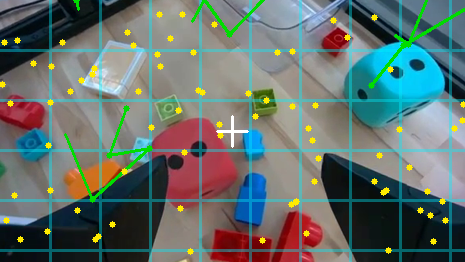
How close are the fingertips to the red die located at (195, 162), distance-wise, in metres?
0.171m
